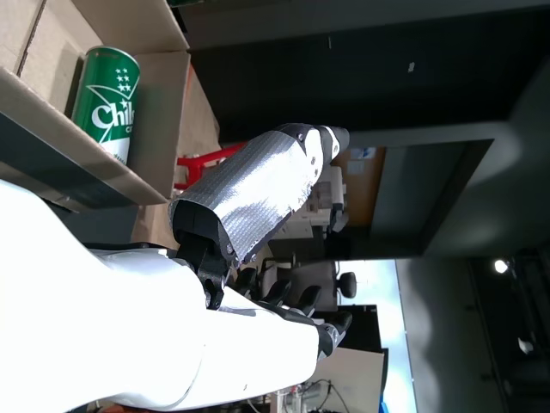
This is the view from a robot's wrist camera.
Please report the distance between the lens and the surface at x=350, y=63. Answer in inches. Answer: 95 in.
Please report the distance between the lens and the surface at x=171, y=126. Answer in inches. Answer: 13 in.
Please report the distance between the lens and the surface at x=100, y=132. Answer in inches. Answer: 11 in.
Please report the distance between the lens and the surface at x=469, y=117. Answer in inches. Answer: 108 in.
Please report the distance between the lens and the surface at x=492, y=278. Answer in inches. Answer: 185 in.
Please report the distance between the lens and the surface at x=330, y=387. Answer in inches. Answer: 59 in.
